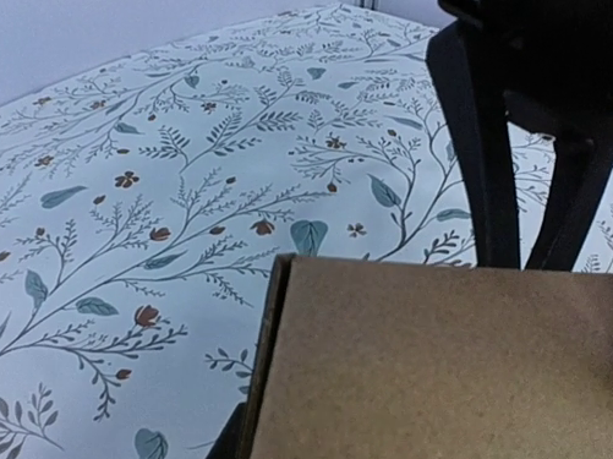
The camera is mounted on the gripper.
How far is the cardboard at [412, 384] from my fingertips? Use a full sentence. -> The gap from the gripper tips to the cardboard at [412, 384] is around 0.049 metres.
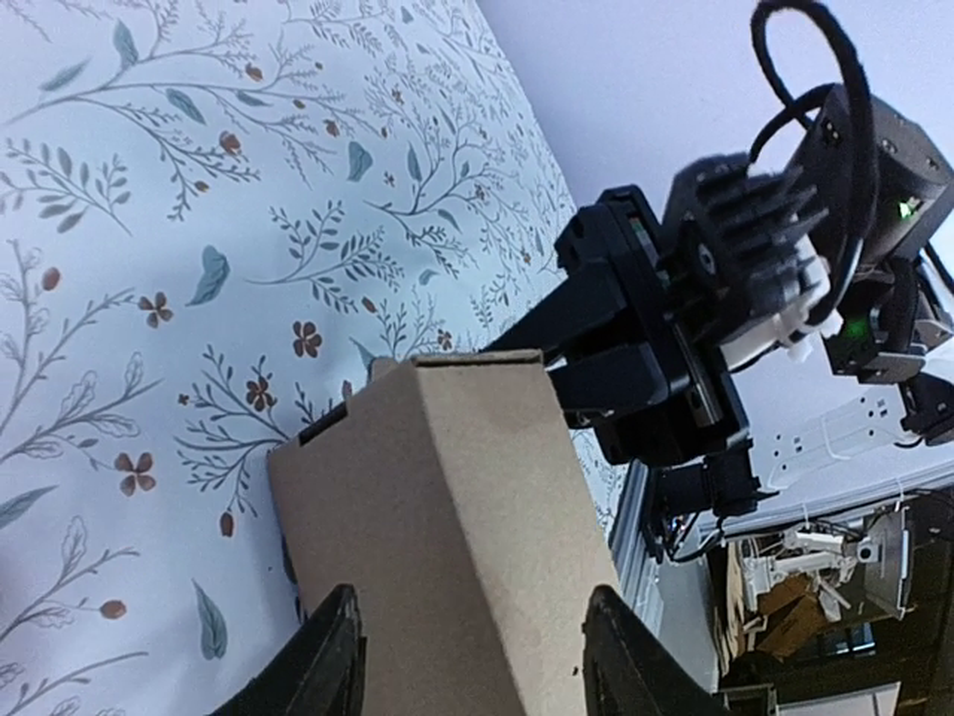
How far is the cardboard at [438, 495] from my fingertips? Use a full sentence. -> The gap from the gripper tips to the cardboard at [438, 495] is around 0.028 metres.
